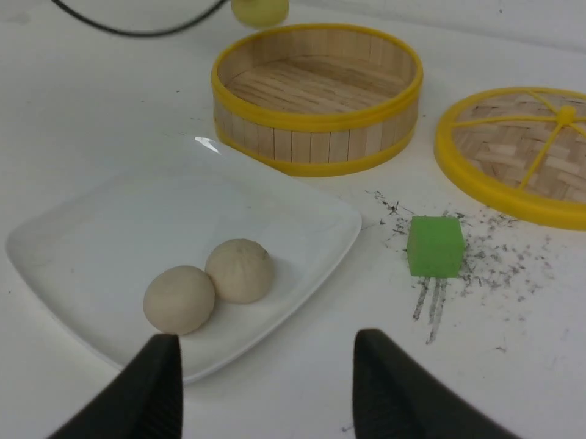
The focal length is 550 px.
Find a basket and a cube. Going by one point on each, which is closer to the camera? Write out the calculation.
Basket: pixel (317, 83), depth ≈ 64.0 cm
Cube: pixel (436, 239), depth ≈ 42.2 cm
Compare the depths: 42.2 < 64.0
Closer: cube
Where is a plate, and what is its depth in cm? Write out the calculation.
Location: (202, 197)
Edges: (72, 332), (289, 177)
Span in pixels = √((289 − 72)² + (332 − 177)²) = 267 px
Real span ≈ 23.4 cm
Depth = focal length × real span / span in pixels = 550 × 23.4 / 267 = 48.2 cm
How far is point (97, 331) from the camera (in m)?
0.413
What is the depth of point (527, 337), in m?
0.388
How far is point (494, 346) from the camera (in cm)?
38.5
